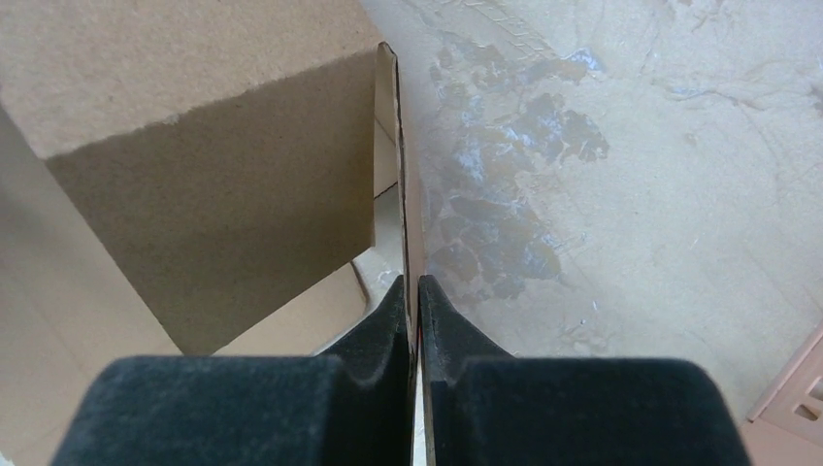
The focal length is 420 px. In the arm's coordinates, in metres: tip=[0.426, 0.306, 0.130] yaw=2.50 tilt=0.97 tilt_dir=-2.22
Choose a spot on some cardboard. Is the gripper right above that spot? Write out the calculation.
Cardboard: pixel (189, 106)
Where the gripper would land: (416, 278)
Offset right in the picture ≈ -0.052 m
Offset up in the picture ≈ 0.043 m
Picture right, in the arm's axes = (cos(yaw), sin(yaw)) = (cos(2.50), sin(2.50)) = (-0.801, 0.598)
Picture up, in the arm's axes = (-sin(yaw), cos(yaw)) = (-0.598, -0.801)
Move = offset right × picture right + offset up × picture up = -0.052 × (-0.801, 0.598) + 0.043 × (-0.598, -0.801) = (0.016, -0.066) m
New position = tip + move = (0.426, 0.306) + (0.016, -0.066) = (0.442, 0.240) m
Length of the move = √(0.016² + (-0.066)²) = 0.068 m
Lined up (within 0.02 m)? 0.068 ≥ 0.02, so no
